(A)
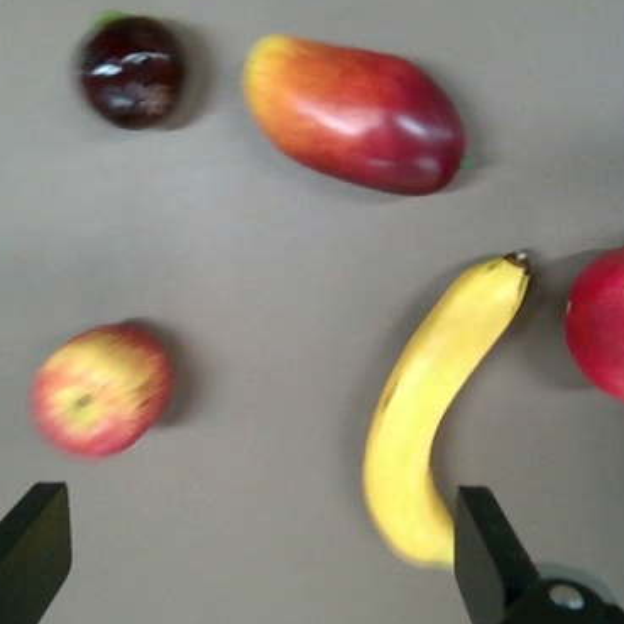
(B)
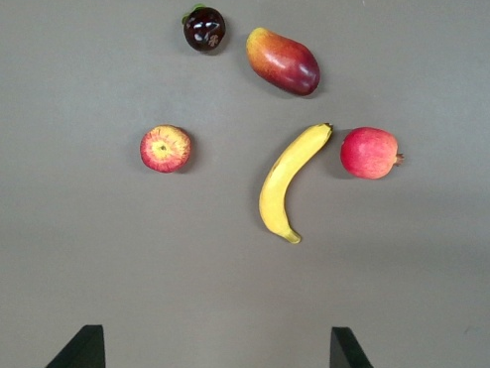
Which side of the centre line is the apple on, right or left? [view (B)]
Left

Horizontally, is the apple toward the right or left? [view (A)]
Left

